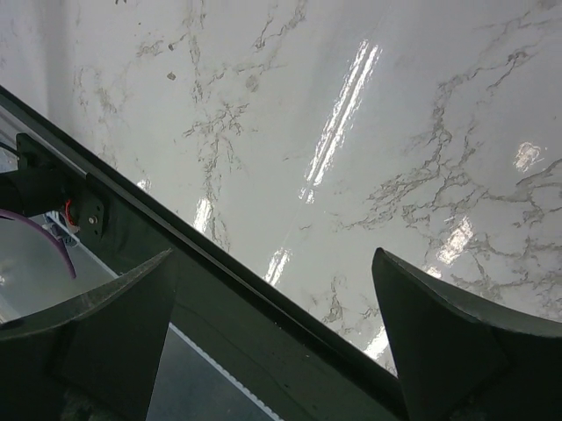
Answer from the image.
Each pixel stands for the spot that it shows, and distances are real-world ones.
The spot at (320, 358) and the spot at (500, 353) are 295 millimetres apart.
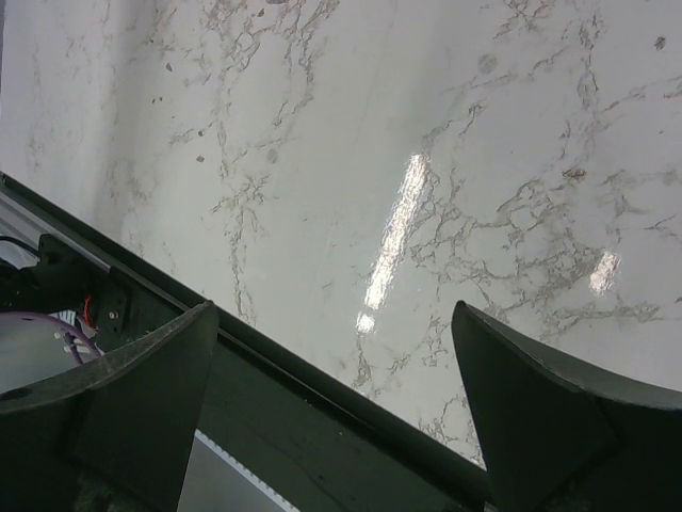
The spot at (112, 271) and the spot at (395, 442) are 399 millimetres apart.
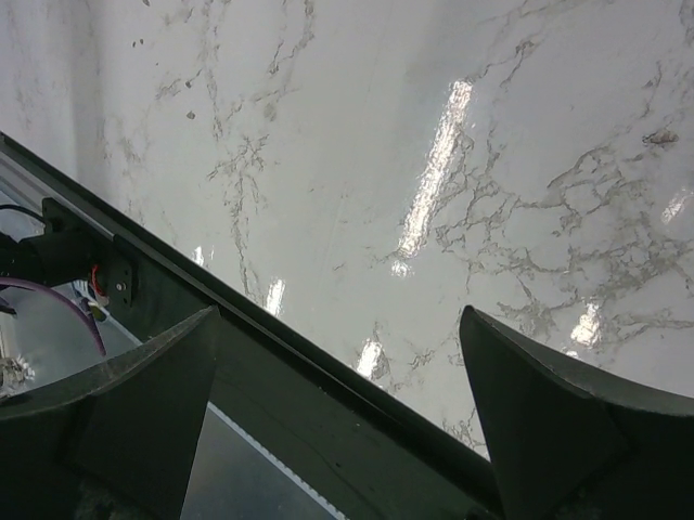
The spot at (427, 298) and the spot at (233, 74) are 228 millimetres apart.
